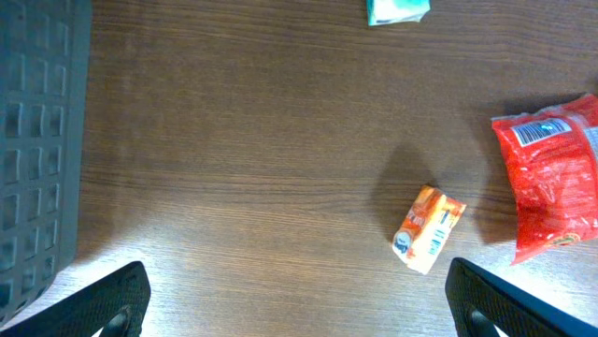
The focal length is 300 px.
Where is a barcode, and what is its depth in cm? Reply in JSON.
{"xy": [534, 131], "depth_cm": 27.7}
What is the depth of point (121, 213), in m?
0.340
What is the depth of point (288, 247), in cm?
33.7
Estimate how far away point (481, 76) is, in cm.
30.7
